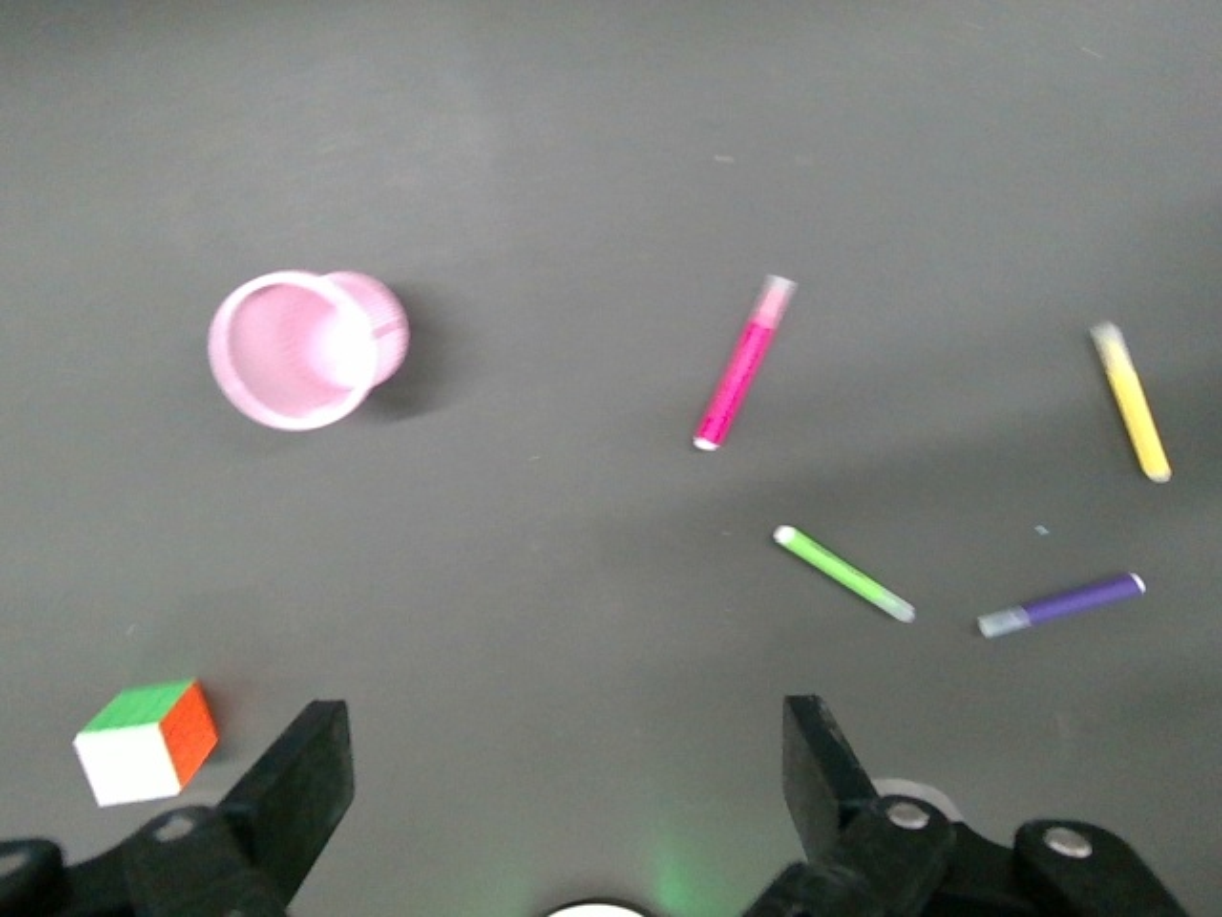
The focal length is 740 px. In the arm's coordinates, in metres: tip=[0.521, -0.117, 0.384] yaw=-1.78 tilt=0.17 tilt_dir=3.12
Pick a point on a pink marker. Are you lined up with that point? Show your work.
Pink marker: pixel (760, 325)
Spot straight below the gripper: (585, 417)
Error right in the picture ≈ 0.127 m
Error up in the picture ≈ 0.064 m
Picture right, in the arm's axes = (cos(yaw), sin(yaw)) = (cos(-1.78), sin(-1.78)) = (-0.208, -0.978)
Picture up, in the arm's axes = (-sin(yaw), cos(yaw)) = (0.978, -0.208)
Move = error right × picture right + error up × picture up = 0.127 × (-0.208, -0.978) + 0.064 × (0.978, -0.208) = (0.036, -0.138) m
Goal = tip + move = (0.521, -0.117) + (0.036, -0.138) = (0.557, -0.255) m
Length of the move = √(0.036² + (-0.138)²) = 0.143 m
Lined up (within 0.02 m)? 0.143 ≥ 0.02, so no
